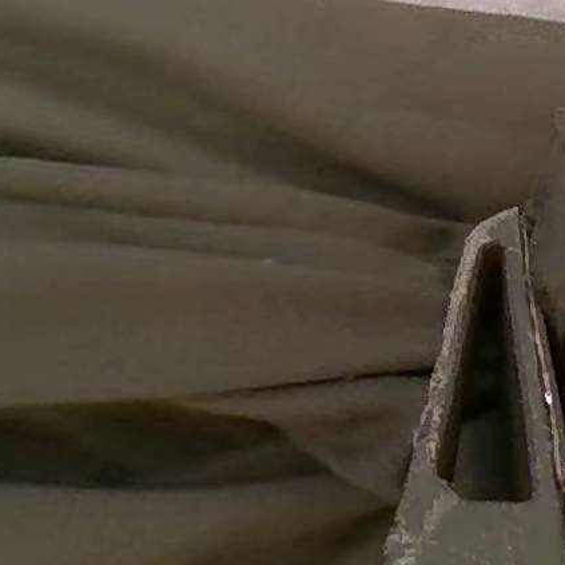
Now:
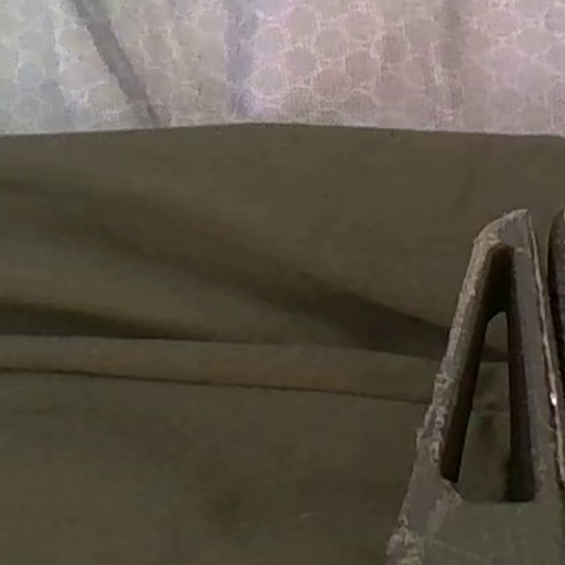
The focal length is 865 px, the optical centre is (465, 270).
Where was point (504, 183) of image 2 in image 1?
[470, 47]
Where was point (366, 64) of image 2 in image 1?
out of view
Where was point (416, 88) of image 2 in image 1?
out of view
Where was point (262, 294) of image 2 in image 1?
[209, 140]
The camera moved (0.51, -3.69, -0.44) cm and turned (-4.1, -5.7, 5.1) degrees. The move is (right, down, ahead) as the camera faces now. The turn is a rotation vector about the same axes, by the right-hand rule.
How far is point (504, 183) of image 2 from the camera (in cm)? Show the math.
Match in image 1: (470, 47)
Lens distortion: small
Without the rotation = (470, 47) rotated by (4.1, 5.7, -5.1) degrees = (534, -25)
Parallax in y = -25 - 183 = -208 px
Pixels from centre = -25 - 270 = -295 px
Depth = (focal length · move down - pixels from centre · move ahead) / parallax = (865 · (-3.69) - (-295) · (-0.44)) / (-208) = (-3191.85 - 129.8) / (-208) = -3321.65 / (-208) = 16.0 cm
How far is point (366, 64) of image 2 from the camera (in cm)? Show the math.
Match in image 1: out of view, so can't triangulate
Depth ≈ 19.1 cm
